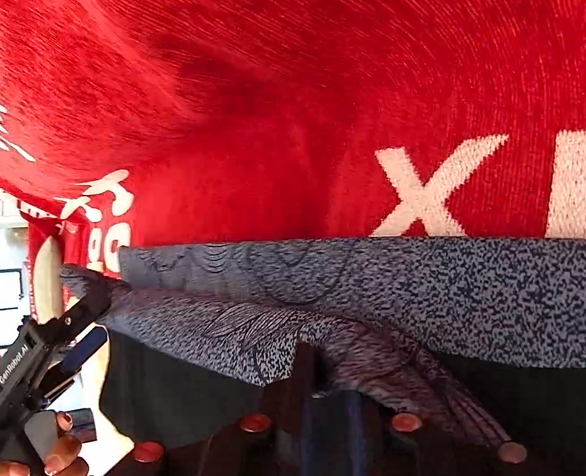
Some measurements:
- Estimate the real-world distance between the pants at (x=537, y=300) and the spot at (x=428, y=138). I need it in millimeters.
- 80 millimeters
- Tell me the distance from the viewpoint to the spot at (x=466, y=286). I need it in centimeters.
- 10.8 centimeters
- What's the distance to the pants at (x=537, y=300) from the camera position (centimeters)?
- 8.9 centimeters
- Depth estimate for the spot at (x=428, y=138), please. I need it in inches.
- 5.3 inches
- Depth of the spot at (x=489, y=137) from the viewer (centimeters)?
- 11.5 centimeters
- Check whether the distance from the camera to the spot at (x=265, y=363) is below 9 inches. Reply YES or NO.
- YES
